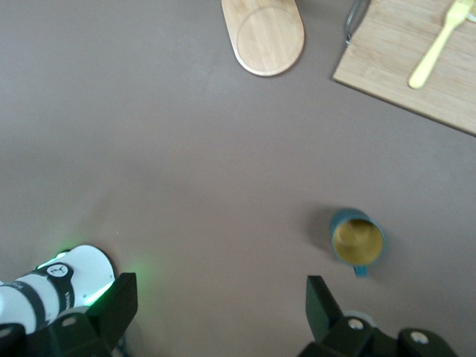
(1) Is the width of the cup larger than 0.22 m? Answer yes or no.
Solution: no
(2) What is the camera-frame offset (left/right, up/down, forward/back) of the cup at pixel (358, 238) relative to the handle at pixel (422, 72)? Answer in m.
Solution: 0.089 m to the left, 0.286 m down, 0.046 m forward
